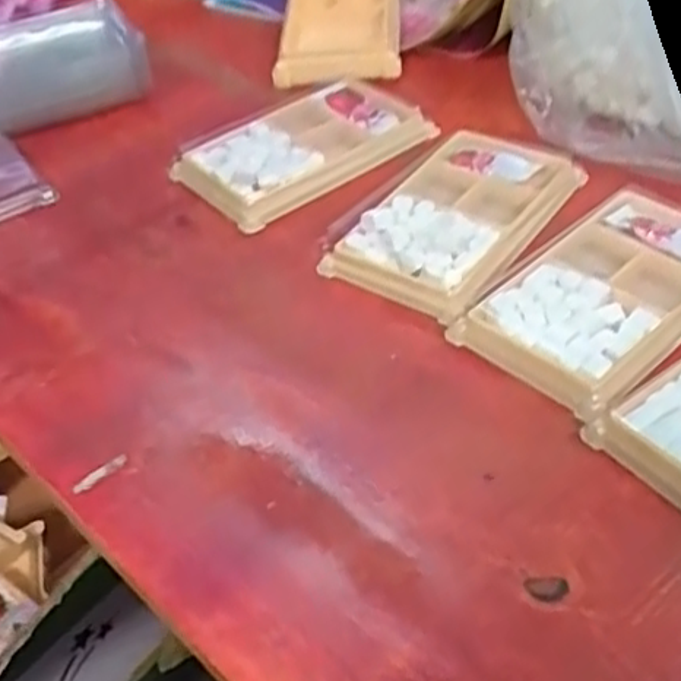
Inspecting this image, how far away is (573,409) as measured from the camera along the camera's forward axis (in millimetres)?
364

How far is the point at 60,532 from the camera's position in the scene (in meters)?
0.686

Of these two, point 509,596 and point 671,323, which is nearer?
point 509,596

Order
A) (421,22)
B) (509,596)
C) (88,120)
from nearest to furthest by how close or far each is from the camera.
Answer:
(509,596) → (88,120) → (421,22)

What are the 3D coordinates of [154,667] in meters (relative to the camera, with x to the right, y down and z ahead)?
(-0.128, 0.225, 0.602)

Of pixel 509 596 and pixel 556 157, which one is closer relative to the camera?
pixel 509 596

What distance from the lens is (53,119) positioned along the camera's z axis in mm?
556

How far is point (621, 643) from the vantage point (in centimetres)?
29.0

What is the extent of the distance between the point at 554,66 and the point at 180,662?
47.1cm

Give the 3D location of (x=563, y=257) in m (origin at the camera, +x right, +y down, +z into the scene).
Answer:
(0.107, -0.039, 0.430)

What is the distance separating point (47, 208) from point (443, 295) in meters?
0.238

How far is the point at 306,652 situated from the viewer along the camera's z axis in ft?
0.966

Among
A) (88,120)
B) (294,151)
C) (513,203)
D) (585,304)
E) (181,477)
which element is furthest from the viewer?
(88,120)

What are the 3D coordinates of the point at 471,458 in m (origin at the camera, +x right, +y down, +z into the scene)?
(0.052, 0.047, 0.354)

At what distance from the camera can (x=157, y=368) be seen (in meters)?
0.399

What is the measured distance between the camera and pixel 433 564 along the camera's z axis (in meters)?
0.319

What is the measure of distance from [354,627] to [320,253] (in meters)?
0.205

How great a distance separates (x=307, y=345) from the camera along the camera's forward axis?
0.408 meters

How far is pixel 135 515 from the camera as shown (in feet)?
1.115

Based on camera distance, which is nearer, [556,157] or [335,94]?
[556,157]

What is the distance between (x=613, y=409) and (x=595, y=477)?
0.093ft

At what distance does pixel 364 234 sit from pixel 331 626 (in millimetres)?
208

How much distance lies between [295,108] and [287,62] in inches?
2.76
